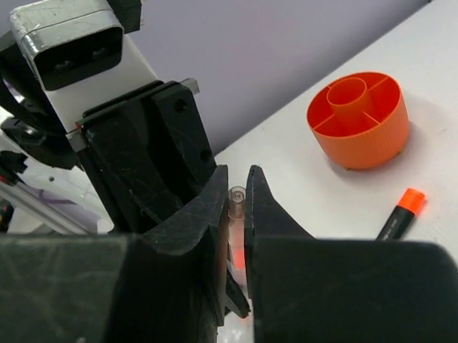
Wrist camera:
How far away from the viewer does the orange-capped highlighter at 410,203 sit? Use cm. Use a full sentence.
Seen from the camera, the orange-capped highlighter at 410,203 lies at a depth of 46.5 cm.

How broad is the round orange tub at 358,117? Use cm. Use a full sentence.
The true width of the round orange tub at 358,117 is 13.6 cm.

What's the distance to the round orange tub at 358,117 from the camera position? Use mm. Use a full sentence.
The distance from the camera to the round orange tub at 358,117 is 519 mm.

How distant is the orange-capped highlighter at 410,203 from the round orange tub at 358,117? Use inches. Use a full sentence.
The vector from the round orange tub at 358,117 to the orange-capped highlighter at 410,203 has a length of 5.6 in.

